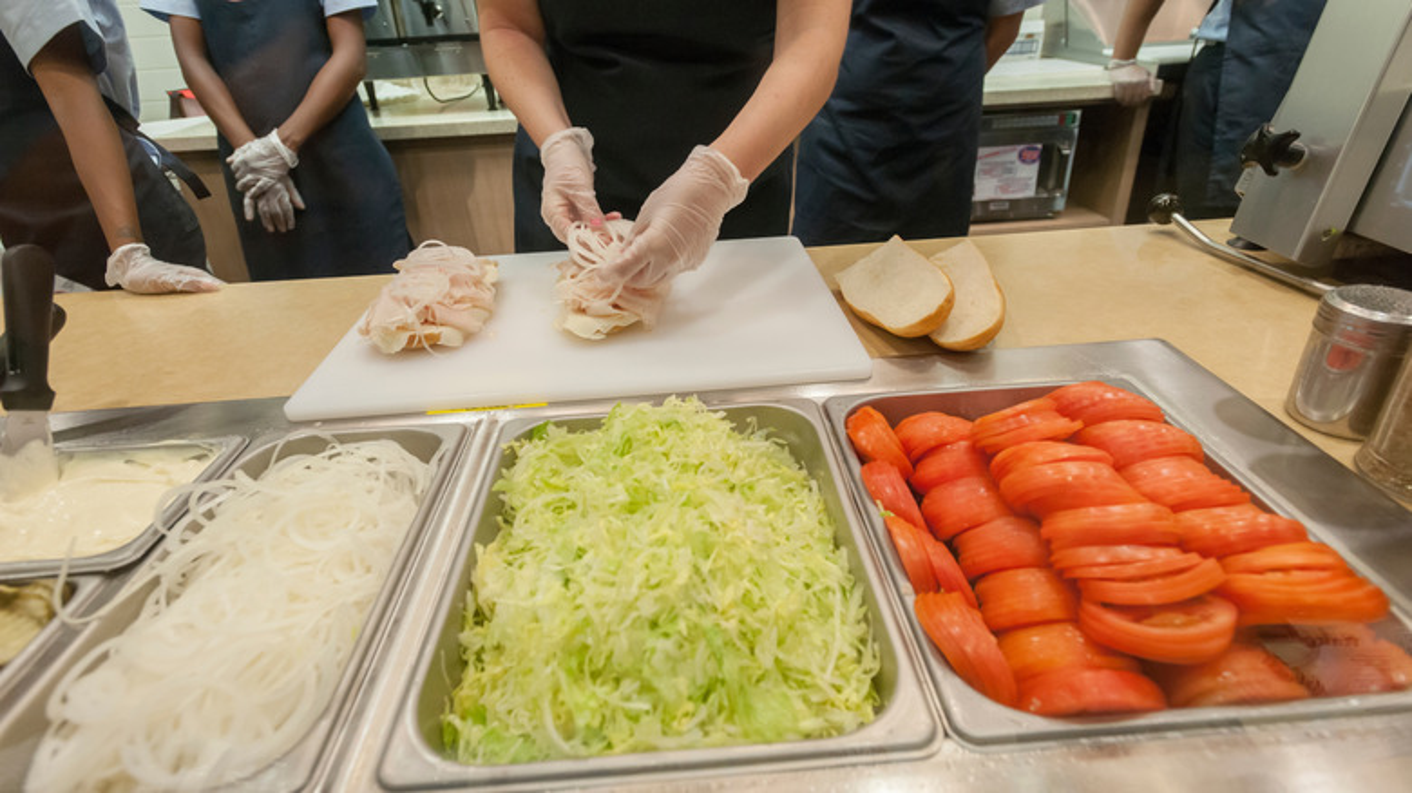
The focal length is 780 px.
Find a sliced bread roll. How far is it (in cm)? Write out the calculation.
Position in the image: (898, 290)
Opposite edges: (842, 270), (949, 310)
Size in the image = √((949 - 842)² + (310 - 270)²) = 114 px
True size ≈ 9.7 cm
Depth = focal length × true size / size in the image = 780 × 9.7 / 114 = 66.4 cm
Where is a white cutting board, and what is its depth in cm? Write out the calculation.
Position in the image: (551, 363)
Opposite edges: (285, 406), (839, 308)
Size in the image = √((839 - 285)² + (406 - 308)²) = 563 px
True size ≈ 45.3 cm
Depth = focal length × true size / size in the image = 780 × 45.3 / 563 = 62.8 cm
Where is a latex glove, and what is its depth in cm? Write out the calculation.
Position in the image: (677, 221)
Opposite edges: (623, 285), (730, 162)
Size in the image = √((730 - 623)² + (285 - 162)²) = 163 px
True size ≈ 13.5 cm
Depth = focal length × true size / size in the image = 780 × 13.5 / 163 = 64.6 cm
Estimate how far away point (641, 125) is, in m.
0.859
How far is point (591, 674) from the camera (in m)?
0.380
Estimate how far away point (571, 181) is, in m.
0.715
